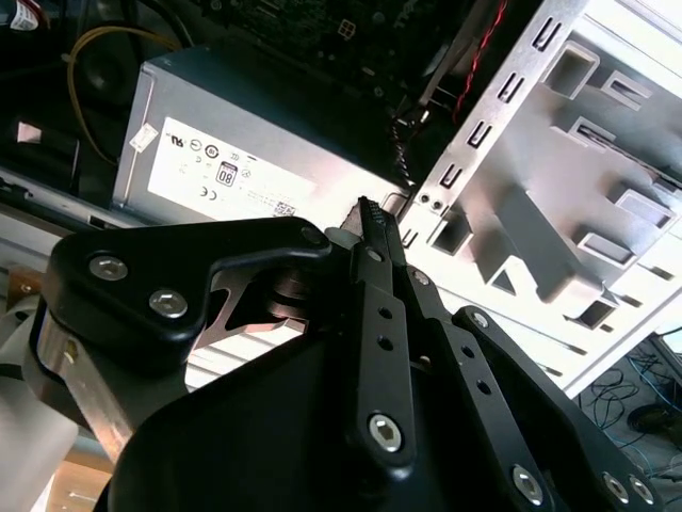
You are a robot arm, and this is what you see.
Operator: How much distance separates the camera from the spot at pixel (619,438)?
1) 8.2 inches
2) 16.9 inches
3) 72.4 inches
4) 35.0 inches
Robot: 3
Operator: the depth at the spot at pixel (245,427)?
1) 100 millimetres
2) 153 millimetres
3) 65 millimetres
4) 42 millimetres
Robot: 3
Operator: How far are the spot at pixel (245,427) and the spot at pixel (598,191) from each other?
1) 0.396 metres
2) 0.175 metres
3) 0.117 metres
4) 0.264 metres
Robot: 1
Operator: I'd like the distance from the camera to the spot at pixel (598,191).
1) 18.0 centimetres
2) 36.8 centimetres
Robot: 2
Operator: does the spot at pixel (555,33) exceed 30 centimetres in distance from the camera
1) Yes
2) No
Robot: 2
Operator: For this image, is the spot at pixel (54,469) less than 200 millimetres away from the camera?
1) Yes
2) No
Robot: 2
